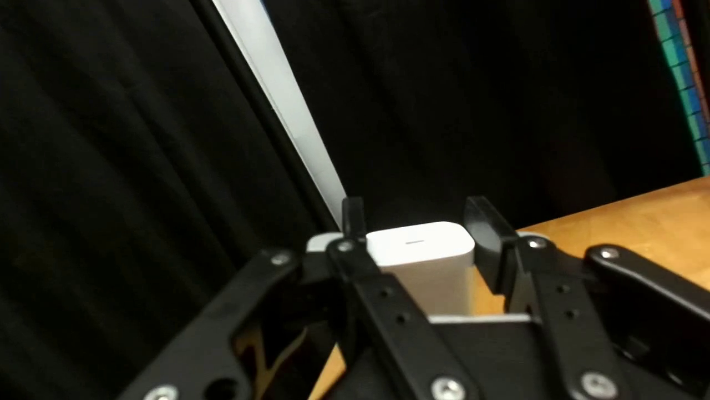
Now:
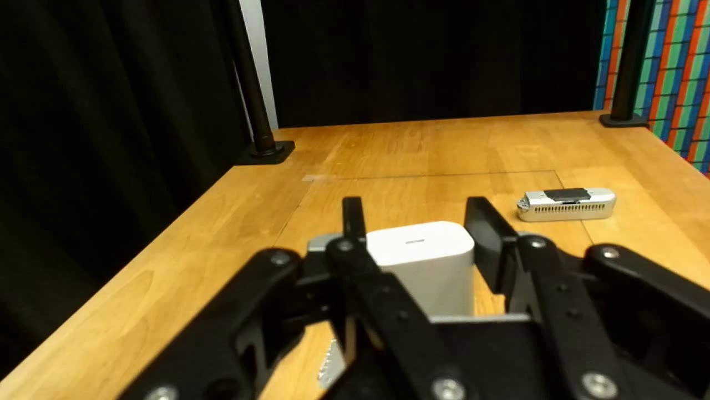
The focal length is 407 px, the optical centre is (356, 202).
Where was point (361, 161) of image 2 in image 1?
hidden
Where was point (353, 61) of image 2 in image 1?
[428, 195]
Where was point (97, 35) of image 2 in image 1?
[218, 258]
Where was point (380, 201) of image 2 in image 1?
hidden
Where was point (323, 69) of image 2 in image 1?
[402, 207]
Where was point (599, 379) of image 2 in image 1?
on the gripper
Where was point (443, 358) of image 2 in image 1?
on the gripper
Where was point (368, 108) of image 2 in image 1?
hidden
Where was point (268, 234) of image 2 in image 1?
out of view
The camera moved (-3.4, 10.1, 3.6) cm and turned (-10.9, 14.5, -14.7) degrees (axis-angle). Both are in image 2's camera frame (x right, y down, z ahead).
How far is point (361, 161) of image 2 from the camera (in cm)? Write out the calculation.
Match in image 1: hidden, so can't triangulate
Depth: about 61.4 cm
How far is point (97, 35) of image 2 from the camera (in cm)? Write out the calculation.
Match in image 1: (218, 258)
Lens distortion: small
Without the rotation = (218, 258) rotated by (10.9, -14.5, 14.7) degrees = (89, 127)
Shift in y = 127 - 35 = 92 px
Pixels from centre = 127 - 202 = -75 px
Depth = (focal length * move down - pixels from centre * move ahead) / shift = (407 * 10.1 - (-75) * 3.6) / 92 = (4110.7 - (-270)) / 92 = 4380.7 / 92 = 47.6 cm
